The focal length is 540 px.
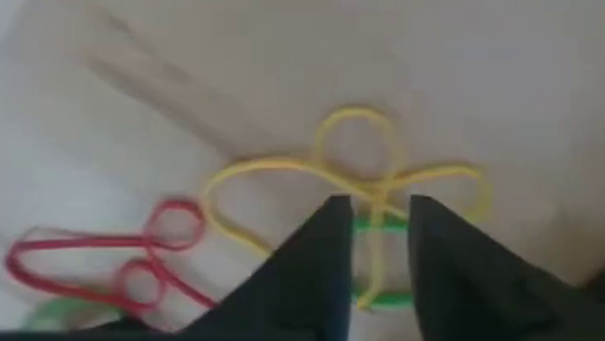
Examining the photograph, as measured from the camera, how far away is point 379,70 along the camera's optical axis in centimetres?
16.0

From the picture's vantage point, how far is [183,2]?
0.15m

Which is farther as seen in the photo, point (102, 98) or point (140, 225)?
point (140, 225)

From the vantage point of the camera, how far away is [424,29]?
153mm

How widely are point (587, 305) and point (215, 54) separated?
0.12 meters

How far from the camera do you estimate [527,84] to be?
0.16m

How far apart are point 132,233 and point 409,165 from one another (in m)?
0.10

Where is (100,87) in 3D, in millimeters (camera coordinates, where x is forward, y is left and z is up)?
(167, 62, 26)

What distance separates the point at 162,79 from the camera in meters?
0.17

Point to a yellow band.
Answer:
[348,183]

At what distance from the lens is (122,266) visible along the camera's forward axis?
20.4 centimetres

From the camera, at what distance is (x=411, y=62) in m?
0.16

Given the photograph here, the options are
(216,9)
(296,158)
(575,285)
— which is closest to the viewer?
(216,9)

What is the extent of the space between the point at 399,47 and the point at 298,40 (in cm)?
3.0

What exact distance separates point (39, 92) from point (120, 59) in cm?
2.9

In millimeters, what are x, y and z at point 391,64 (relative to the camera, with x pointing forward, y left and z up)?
(159, -27, 32)

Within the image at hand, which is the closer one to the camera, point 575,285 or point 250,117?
point 250,117

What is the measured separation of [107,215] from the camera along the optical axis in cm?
19.2
